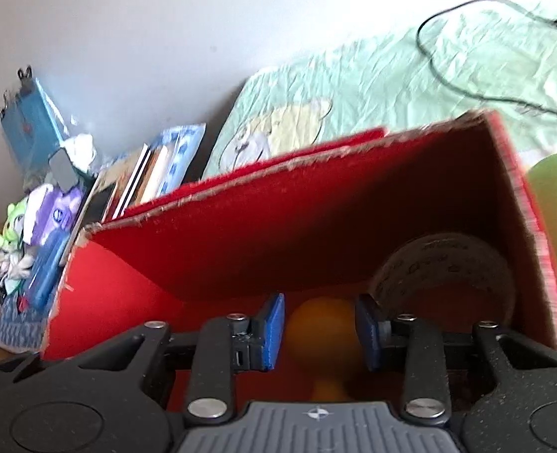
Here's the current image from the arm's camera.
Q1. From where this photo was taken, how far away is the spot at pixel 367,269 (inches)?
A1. Around 10.3 inches.

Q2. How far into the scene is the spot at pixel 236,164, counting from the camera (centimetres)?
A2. Around 46.1 centimetres.

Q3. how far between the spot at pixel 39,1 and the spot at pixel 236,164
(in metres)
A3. Around 0.554 metres.

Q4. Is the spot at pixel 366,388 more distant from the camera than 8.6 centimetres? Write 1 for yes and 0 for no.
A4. 1

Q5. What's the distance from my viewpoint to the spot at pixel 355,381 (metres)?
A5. Around 0.210 metres.

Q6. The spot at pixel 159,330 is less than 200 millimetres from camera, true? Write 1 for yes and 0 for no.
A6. 1

